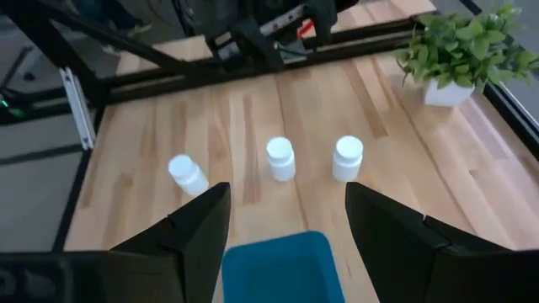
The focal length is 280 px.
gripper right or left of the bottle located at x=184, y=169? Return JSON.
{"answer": "right"}
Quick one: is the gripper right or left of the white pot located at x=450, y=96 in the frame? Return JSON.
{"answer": "left"}
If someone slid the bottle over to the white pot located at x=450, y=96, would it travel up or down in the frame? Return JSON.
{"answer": "up"}
